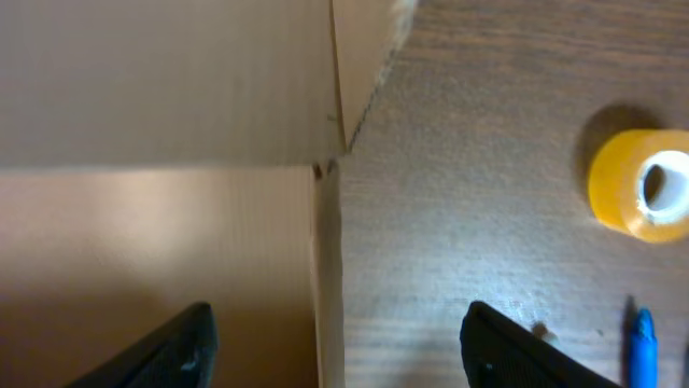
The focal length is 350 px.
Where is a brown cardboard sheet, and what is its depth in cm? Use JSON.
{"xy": [130, 244], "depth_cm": 16.6}
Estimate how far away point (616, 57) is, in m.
0.175
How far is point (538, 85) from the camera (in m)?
0.173
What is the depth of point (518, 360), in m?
0.068
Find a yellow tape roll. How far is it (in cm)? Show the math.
Location: (640, 167)
Edges: (638, 129), (638, 237)
Size in pixels = 237 - 129 = 108 px
Actual size ~ 5.4 cm
Distance from the camera = focal length * actual size / size in pixels = 350 * 5.4 / 108 = 17.5 cm
